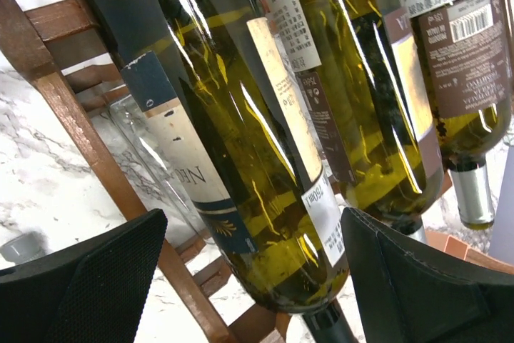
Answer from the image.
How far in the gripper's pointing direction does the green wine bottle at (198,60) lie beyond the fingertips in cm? ~3.3cm
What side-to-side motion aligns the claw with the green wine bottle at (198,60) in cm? left 2.0cm
